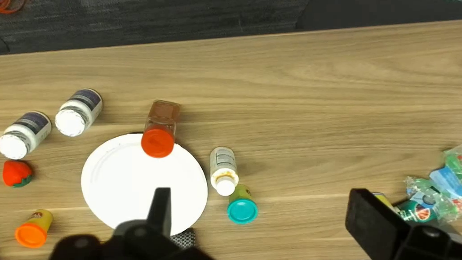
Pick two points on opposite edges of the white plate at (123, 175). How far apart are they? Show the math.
Physical size ≈ 21.6 cm
Opposite edges: (81, 176), (207, 190)
Size in the image = √((207 − 81)² + (190 − 176)²) = 127 px
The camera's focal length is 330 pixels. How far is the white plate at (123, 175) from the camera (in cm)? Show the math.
Depth = focal length × physical size / size in the image = 330 × 21.6 / 127 = 56.1 cm
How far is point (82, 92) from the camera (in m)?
0.49
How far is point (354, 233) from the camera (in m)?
0.15
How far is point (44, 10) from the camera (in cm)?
143.6
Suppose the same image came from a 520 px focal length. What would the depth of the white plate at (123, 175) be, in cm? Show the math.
Depth = focal length × physical size / size in the image = 520 × 21.6 / 127 = 88.4 cm
